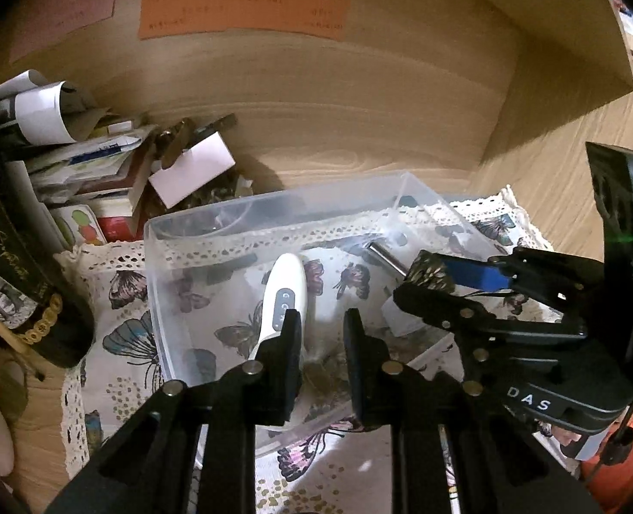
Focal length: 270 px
The surface at (272, 117) sits 256 millimeters from the camera.
The range from the camera to the surface at (191, 116) is 221 millimeters.
The picture puts the surface at (347, 420) at a depth of 156 millimeters.
Comparing how far the surface at (350, 118) and the surface at (489, 195) are from the camera, the farther is the surface at (489, 195).
